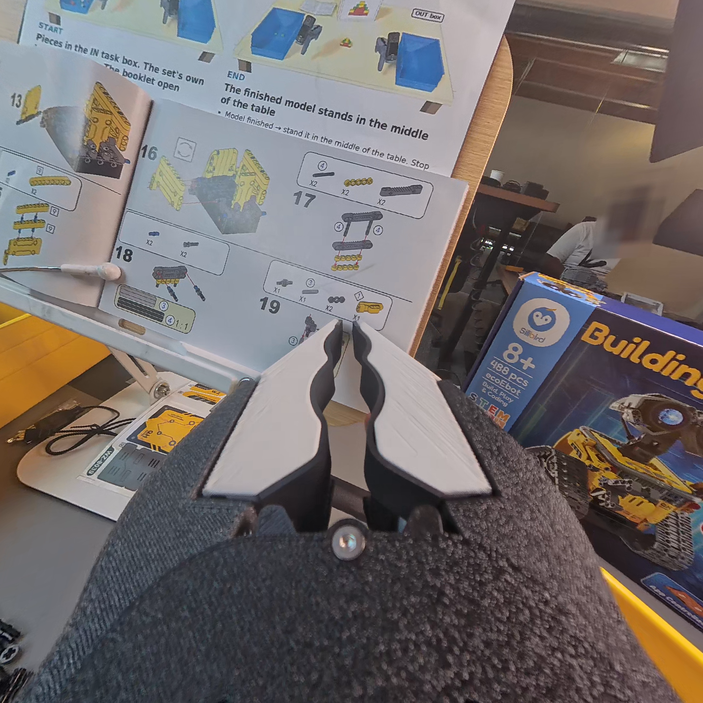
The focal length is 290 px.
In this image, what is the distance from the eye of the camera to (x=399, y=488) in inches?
2.72

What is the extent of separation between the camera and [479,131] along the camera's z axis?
14.8cm

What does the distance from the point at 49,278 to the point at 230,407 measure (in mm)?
175

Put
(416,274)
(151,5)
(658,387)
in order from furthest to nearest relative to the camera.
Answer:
(658,387), (151,5), (416,274)

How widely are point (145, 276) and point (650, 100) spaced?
440.7 centimetres

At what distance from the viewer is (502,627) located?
0.139 feet

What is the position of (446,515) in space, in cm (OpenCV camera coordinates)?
(1.9, 3.4, 6.0)

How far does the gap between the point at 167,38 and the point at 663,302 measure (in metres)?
1.878

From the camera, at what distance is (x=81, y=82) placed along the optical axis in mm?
155

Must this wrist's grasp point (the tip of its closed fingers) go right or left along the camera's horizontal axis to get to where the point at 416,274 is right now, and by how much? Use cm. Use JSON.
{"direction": "right", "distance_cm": 3.3}

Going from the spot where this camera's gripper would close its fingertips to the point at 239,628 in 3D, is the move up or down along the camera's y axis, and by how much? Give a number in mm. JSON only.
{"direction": "down", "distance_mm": 54}

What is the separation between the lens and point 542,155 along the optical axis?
9.585 ft

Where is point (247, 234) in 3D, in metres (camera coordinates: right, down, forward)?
(-0.058, -0.065, 0.164)

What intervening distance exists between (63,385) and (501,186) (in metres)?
1.604

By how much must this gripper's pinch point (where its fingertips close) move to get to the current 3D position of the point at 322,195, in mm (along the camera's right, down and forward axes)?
(-16, -69, 4)

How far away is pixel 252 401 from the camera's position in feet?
0.285

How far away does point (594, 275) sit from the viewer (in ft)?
4.113

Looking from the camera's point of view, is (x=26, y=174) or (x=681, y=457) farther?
(x=681, y=457)

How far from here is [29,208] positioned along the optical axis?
169mm

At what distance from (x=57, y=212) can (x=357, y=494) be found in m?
0.311

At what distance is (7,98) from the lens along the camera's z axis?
174mm

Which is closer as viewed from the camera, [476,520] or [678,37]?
[476,520]

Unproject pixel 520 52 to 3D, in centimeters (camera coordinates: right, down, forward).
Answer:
(170.4, -300.9, 296.8)

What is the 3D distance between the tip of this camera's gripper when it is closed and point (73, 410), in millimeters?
325

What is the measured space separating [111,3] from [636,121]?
4.236 meters

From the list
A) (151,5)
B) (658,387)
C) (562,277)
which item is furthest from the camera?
(562,277)

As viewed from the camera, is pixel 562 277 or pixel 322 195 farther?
pixel 562 277
